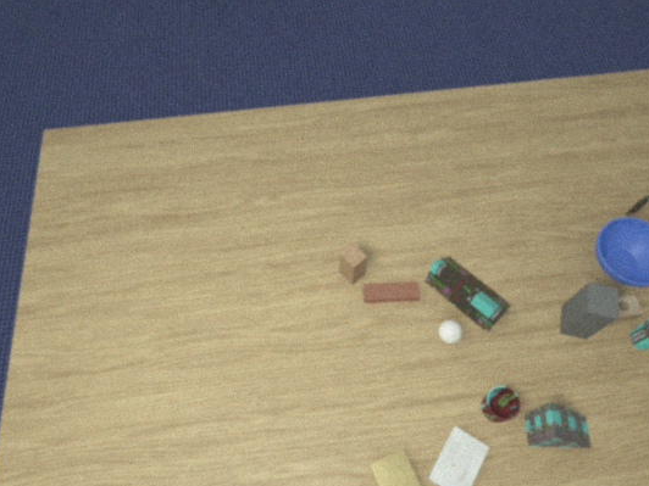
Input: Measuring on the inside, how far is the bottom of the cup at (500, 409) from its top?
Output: 4.4 cm.
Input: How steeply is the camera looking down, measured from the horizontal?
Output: 63 degrees.
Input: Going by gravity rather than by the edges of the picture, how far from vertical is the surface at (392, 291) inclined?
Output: 89 degrees.
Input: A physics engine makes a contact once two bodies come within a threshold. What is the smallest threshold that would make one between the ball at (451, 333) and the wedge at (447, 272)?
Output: 3.3 cm.
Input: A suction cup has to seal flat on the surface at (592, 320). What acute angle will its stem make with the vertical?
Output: 90 degrees.
